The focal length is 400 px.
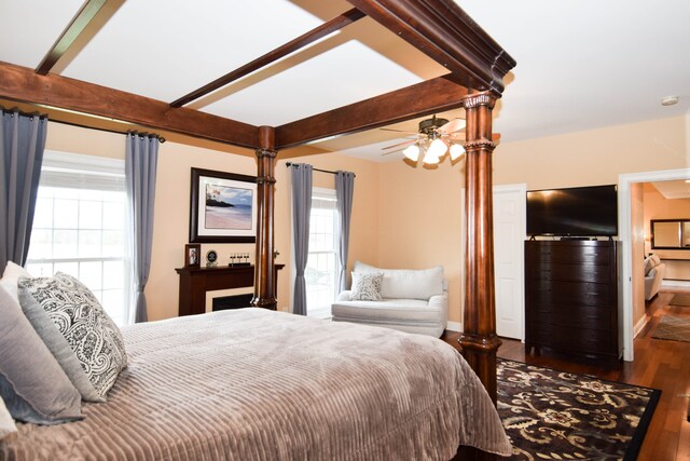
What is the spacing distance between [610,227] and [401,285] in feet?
8.37

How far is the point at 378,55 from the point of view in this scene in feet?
9.01

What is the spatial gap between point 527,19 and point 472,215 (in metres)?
1.24

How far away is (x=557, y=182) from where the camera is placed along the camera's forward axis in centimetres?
495

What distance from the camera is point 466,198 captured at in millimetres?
2170

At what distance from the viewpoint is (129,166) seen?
3.86m

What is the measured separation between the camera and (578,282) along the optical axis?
4391 millimetres

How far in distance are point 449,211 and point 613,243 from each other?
7.25ft

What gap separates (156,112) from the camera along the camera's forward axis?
2775mm

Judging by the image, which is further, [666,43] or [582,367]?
[582,367]

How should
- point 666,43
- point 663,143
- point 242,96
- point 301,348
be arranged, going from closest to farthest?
1. point 301,348
2. point 666,43
3. point 242,96
4. point 663,143

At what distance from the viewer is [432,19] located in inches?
59.7

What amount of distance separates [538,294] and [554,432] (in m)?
2.18

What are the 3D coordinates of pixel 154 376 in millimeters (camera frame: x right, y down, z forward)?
(-724, 553, 1512)

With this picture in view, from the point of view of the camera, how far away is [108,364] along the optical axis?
138 cm

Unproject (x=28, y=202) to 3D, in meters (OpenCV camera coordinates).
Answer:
(-2.57, -0.23, 3.23)

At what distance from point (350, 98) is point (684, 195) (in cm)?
1124

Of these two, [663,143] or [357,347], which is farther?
[663,143]

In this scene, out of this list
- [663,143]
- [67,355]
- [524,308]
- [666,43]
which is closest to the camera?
[67,355]

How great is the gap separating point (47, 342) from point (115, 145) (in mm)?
3171

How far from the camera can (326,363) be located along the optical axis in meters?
1.67

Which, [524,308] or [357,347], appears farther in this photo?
[524,308]

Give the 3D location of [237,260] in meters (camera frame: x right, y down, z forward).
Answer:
(-1.29, 0.36, 4.80)
